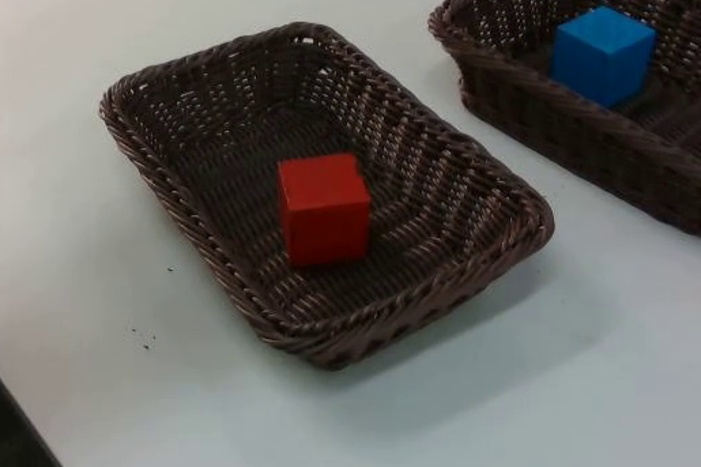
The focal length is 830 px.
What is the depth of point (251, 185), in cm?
59.1
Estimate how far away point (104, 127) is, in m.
0.665
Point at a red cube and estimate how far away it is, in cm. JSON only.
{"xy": [325, 207], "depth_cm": 49.8}
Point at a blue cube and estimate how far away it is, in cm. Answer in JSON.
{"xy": [602, 56], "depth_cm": 58.7}
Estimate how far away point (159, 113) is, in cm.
60.8
